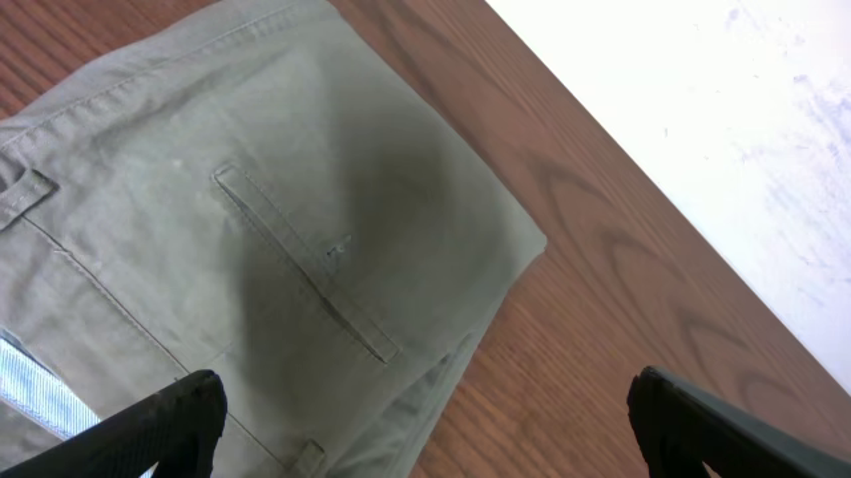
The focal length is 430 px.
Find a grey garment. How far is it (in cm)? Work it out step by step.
Position in the image: (267, 233)
Opposite edges: (74, 73), (428, 431)
Apparent span = sqrt((428 - 74)^2 + (431 - 73)^2) = 503 px
True span ≈ 26.5 cm
Depth = focal length * true span / apparent span = 430 * 26.5 / 503 = 22.7 cm
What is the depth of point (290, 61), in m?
0.248
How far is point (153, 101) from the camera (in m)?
0.207
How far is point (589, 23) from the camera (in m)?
0.359
